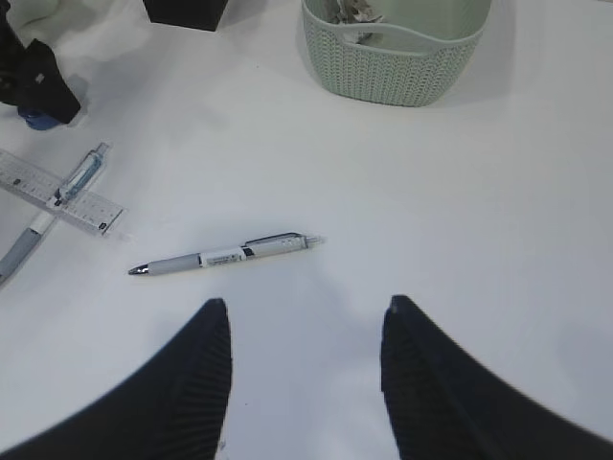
fingers to the grey pen seen at (224, 255) forward along the gripper's axis (centimeters)	22.0
the grey pen seen at (224, 255) L/R of the jaws	left
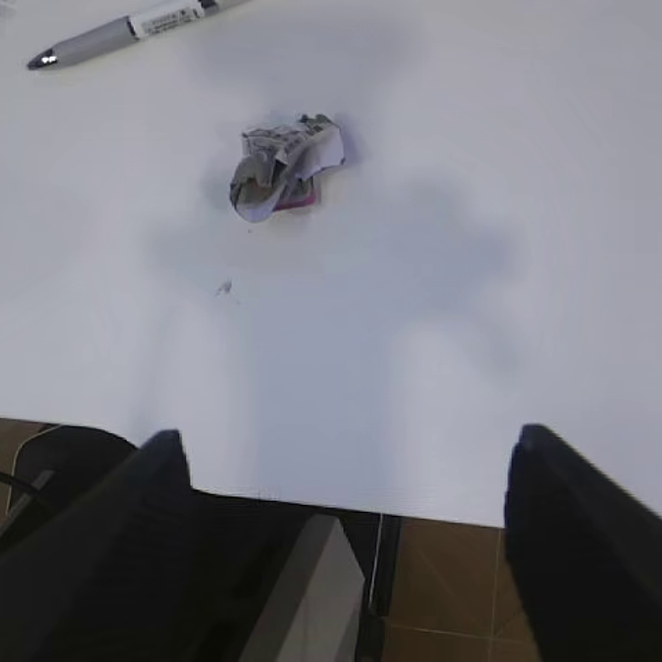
fingers to the grey pen seen at (128, 31) forward along the gripper's axis (centimeters)	24.8
the grey pen seen at (128, 31) L/R of the jaws	left
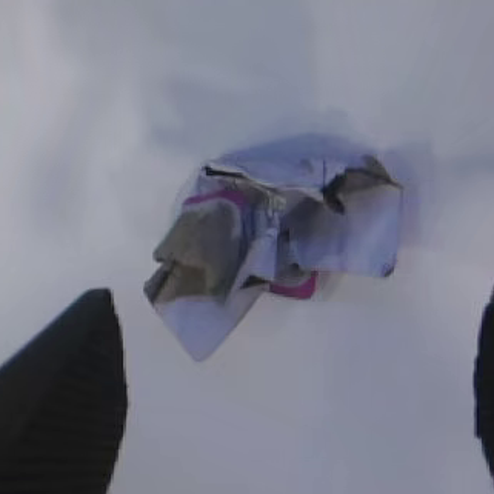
fingers to the crumpled paper wad forward along the gripper's axis (centimeters)	3.4
